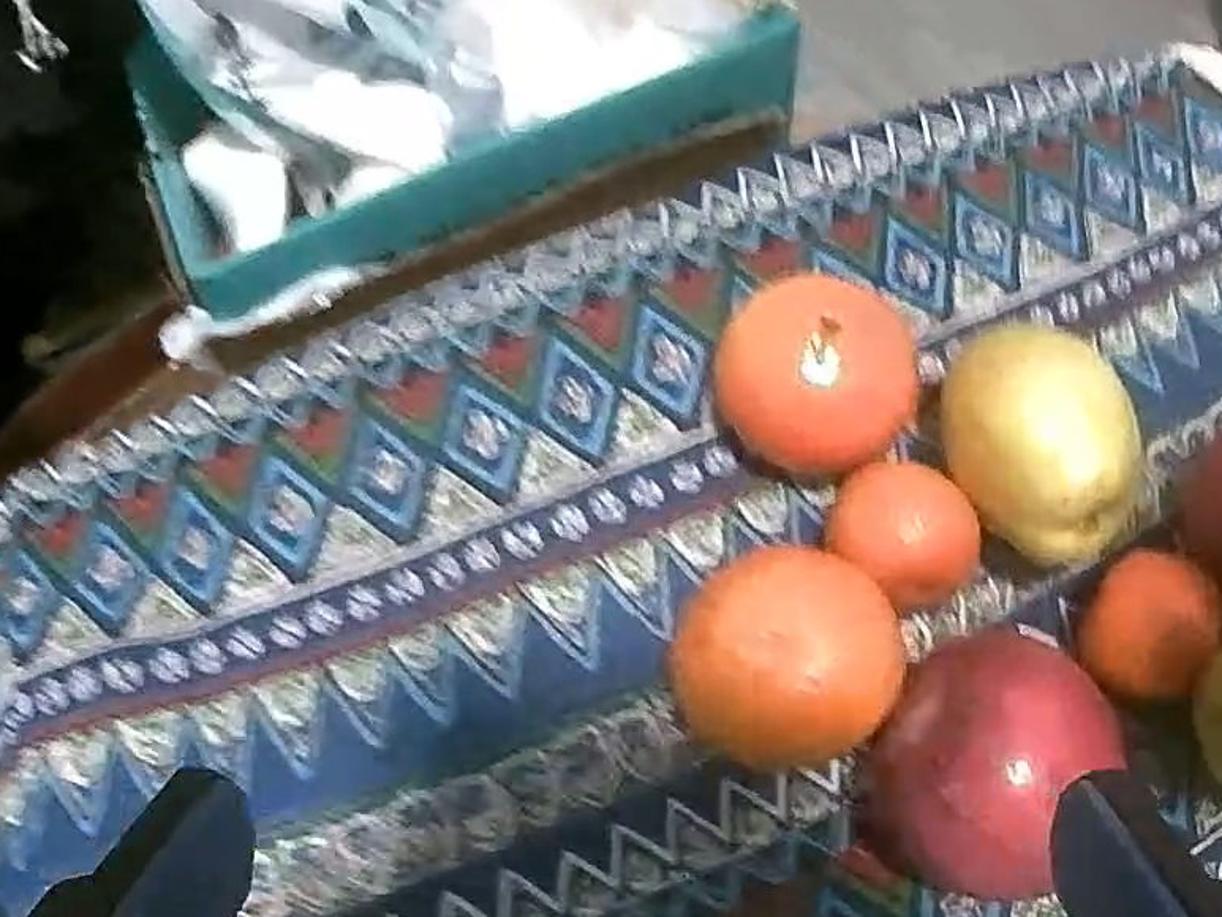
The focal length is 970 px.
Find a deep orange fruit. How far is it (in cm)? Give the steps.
Pixel: (788, 653)
Opposite edges: (668, 673), (902, 640)
Size in the image = sqrt((902 - 668)^2 + (673 - 640)^2) = 236 px
Physical size: about 6.4 cm
Depth = focal length * physical size / size in the image = 970 * 6.4 / 236 = 26.3 cm
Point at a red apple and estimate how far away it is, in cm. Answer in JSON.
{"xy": [998, 724], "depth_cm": 21.7}
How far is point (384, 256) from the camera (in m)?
0.460
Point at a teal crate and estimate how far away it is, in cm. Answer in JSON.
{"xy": [743, 75], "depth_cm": 48.6}
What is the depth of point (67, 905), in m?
0.077
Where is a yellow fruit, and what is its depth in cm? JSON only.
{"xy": [1042, 438], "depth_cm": 26.3}
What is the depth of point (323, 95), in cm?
47.1
